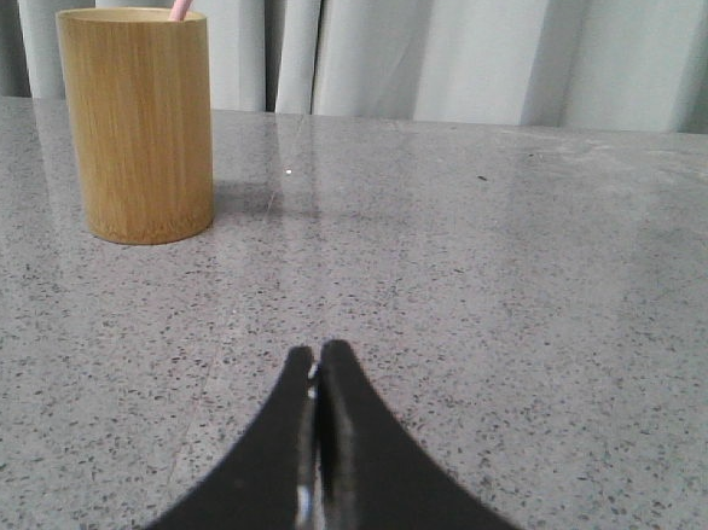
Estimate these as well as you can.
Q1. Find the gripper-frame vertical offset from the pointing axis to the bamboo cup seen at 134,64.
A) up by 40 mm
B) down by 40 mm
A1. A

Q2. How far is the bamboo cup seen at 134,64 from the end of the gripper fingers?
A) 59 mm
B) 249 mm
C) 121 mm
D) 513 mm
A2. B

